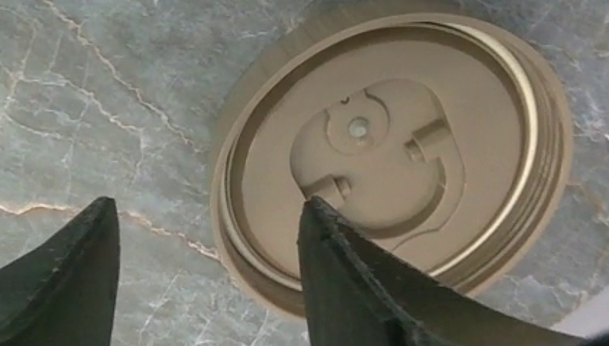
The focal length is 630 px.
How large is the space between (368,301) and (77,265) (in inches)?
1.79

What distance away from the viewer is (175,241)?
21.7 cm

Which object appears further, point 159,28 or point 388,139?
point 388,139

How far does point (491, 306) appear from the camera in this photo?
269 millimetres

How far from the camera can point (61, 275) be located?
92 millimetres

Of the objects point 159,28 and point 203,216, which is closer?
point 159,28

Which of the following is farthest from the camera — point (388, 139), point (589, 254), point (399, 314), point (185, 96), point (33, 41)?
point (589, 254)

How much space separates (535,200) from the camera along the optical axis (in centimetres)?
22.7

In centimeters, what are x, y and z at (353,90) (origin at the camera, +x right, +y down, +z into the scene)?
(1.4, -2.5, 19.3)

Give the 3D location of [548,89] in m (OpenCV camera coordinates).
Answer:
(0.075, -0.026, 0.205)

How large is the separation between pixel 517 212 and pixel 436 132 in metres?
0.046

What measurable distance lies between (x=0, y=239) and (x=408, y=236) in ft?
0.461

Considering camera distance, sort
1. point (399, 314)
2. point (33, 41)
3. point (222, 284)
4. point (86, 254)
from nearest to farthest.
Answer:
point (399, 314)
point (86, 254)
point (33, 41)
point (222, 284)

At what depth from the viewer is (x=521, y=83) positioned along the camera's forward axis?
0.207 m

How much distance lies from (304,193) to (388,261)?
0.353 ft

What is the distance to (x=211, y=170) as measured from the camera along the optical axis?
189 millimetres

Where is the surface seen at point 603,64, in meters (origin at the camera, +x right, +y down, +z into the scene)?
(0.098, -0.037, 0.221)

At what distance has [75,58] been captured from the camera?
0.175 metres

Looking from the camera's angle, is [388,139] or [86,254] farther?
[388,139]

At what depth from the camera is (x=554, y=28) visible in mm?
209

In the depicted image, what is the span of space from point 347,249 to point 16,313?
55 mm

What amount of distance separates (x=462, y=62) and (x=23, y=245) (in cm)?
15.4

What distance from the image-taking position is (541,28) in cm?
20.8
